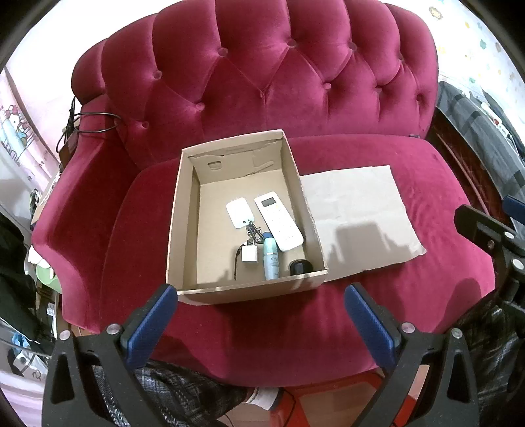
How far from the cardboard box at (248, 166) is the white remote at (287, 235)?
Around 19.0 centimetres.
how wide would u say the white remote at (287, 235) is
Around 4.7 centimetres.
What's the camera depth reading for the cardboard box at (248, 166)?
Around 44.6 centimetres.
